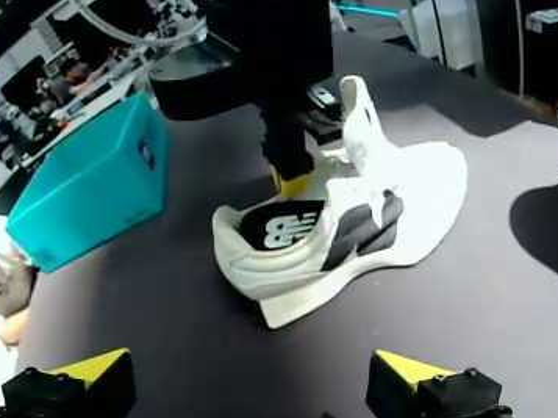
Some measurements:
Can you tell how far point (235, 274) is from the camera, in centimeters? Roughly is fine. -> It's roughly 28 cm from the lens.
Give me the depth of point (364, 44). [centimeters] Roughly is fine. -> About 84 cm.
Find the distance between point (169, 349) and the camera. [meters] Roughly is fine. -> Looks like 0.33 m.
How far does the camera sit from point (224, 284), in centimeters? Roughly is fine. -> The camera is 38 cm from point (224, 284).
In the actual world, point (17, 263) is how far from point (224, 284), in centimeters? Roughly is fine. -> It comes to 113 cm.
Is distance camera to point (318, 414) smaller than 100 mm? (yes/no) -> no
